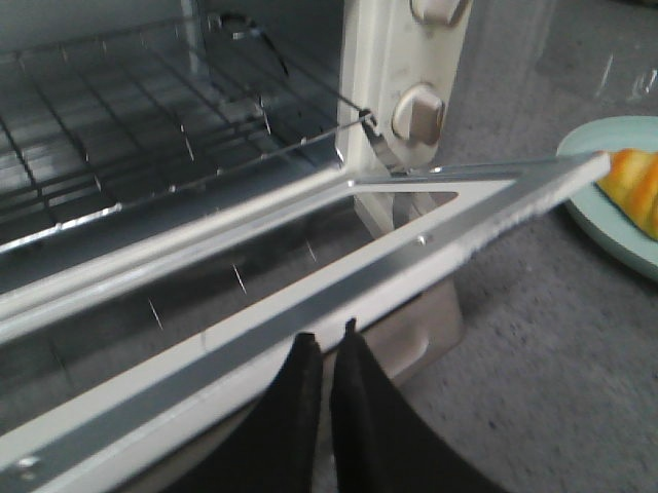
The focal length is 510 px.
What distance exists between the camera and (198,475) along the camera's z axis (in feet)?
0.205

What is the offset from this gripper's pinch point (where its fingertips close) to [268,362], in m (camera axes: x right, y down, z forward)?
(-0.015, 0.001, 0.010)

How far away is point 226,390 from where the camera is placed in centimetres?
12.0

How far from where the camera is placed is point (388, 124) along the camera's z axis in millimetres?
296

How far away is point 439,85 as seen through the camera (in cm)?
30.3

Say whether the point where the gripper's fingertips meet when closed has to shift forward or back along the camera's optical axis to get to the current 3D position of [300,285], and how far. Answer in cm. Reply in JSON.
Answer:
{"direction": "forward", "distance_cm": 4.8}

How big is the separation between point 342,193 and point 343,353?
0.676ft

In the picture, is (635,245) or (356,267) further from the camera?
(635,245)

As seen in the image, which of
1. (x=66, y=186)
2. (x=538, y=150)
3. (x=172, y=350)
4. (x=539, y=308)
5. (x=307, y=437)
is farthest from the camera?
(x=538, y=150)

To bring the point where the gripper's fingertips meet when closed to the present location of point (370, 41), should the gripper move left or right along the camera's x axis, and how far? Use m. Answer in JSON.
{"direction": "right", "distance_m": 0.021}

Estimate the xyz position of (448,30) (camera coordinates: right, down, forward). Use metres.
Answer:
(0.065, -0.106, 0.277)

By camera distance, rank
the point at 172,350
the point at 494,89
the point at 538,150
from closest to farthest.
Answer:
the point at 172,350 < the point at 538,150 < the point at 494,89

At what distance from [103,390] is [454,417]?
172 millimetres

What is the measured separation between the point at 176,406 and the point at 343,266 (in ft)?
0.231

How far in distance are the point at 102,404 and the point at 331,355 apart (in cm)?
6.4

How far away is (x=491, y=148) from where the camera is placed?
42.3 centimetres

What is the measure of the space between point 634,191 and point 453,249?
0.838ft

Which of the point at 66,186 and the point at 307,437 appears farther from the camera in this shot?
the point at 66,186

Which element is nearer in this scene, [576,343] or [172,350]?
[172,350]

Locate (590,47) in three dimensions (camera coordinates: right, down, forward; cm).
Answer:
(29.8, -20.4, 58.4)

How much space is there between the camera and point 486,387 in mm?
259

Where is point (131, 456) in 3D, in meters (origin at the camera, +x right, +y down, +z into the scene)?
(-0.043, 0.050, 0.110)

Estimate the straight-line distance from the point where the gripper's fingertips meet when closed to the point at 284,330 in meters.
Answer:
0.024

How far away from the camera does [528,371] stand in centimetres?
26.7

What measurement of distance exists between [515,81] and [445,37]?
10.60 inches

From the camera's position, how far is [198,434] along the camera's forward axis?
11.6 cm

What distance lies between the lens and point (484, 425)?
244 mm
